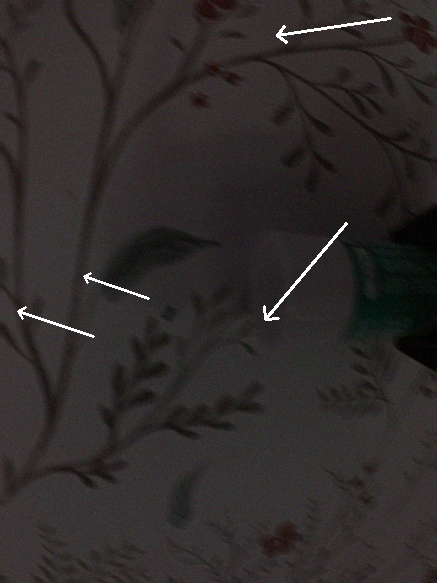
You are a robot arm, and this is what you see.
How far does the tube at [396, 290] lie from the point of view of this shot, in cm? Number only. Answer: 6.6
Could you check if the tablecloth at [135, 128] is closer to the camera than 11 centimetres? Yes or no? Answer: yes
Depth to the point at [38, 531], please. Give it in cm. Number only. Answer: 7.7
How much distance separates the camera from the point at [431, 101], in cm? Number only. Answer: 9.1
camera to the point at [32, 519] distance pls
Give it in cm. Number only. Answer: 7.6
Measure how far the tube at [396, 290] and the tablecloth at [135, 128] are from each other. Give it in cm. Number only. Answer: 6.7
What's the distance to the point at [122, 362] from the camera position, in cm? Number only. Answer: 7.9
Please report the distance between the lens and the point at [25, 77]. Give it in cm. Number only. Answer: 6.6
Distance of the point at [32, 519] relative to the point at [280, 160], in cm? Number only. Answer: 11.7
